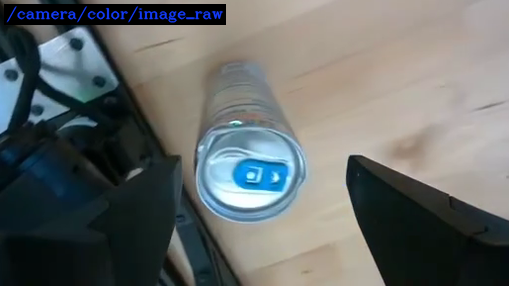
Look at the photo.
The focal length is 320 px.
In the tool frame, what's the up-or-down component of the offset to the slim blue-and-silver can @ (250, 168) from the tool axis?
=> 0.7 inches down
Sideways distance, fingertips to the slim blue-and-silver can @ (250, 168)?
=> 0.1 inches to the left
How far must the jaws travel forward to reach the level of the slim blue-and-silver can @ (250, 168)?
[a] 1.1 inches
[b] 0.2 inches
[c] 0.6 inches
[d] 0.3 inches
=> [a]
